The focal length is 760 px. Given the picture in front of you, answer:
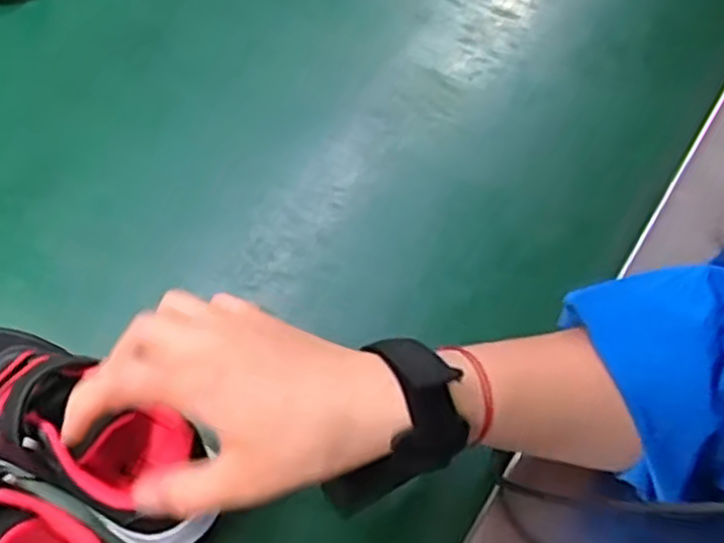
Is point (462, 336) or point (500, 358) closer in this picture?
point (500, 358)

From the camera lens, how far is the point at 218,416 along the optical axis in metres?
0.317

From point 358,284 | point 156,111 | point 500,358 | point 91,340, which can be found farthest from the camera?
point 156,111

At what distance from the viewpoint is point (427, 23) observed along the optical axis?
63.9 cm

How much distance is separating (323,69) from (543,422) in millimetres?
352

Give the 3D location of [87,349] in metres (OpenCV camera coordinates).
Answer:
(-0.174, 0.049, 0.462)

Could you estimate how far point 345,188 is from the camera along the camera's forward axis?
1.787 feet

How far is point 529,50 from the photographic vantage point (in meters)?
0.627

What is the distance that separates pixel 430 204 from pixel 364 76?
0.131 meters

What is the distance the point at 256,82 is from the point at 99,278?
20.9cm

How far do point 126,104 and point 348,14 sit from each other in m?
0.203

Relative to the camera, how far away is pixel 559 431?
0.365 metres

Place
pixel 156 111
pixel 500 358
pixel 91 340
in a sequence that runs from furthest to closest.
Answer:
pixel 156 111
pixel 91 340
pixel 500 358

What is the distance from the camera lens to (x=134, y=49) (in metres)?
0.592

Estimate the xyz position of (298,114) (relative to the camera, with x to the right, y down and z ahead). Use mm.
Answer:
(-50, -121, 579)

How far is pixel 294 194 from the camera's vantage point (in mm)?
539

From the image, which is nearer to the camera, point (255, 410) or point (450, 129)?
point (255, 410)

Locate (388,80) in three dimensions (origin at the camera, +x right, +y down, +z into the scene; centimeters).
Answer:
(2.0, -15.2, 60.4)

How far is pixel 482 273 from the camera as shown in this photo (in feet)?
1.716

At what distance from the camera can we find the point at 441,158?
56.7cm

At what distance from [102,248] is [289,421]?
24.4 cm

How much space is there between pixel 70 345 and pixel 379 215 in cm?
22.6
